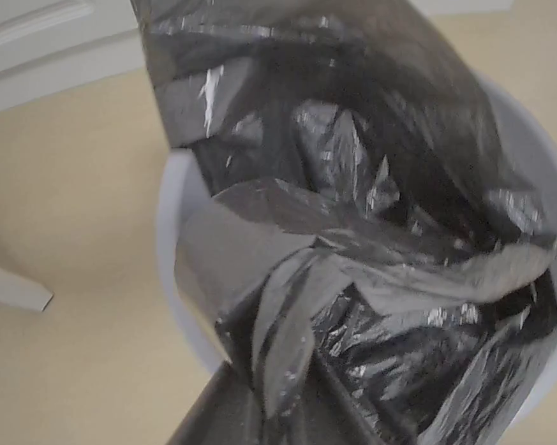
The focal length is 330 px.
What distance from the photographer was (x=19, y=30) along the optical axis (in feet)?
1.069

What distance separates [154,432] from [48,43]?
1.685 ft

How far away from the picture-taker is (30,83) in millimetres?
418

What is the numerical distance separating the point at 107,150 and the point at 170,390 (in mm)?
322

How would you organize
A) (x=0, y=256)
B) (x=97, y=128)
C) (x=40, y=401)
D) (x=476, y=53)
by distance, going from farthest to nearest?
(x=476, y=53)
(x=97, y=128)
(x=0, y=256)
(x=40, y=401)

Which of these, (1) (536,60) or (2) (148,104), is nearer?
(2) (148,104)

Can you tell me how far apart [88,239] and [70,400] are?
193 millimetres

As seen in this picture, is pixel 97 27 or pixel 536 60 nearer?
pixel 97 27

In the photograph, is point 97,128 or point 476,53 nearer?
point 97,128

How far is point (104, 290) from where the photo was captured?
14.34 inches

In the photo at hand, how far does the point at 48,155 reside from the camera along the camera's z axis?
16.57 inches

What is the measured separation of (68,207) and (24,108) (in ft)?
0.751

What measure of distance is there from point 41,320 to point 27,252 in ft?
0.307

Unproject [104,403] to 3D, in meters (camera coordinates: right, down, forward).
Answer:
(-0.188, 0.206, 0.323)

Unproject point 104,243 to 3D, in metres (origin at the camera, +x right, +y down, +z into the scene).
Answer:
(-0.214, 0.031, 0.383)

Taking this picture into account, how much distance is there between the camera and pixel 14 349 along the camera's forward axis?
332mm

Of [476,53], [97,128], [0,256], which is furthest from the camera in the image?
[476,53]

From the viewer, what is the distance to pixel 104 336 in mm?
347

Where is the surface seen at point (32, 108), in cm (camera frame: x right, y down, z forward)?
(-41.4, -17.5, 44.8)

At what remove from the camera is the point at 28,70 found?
394 mm

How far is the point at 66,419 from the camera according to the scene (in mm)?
312

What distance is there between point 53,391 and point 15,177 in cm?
30.3

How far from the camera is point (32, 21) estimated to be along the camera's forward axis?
32.3cm
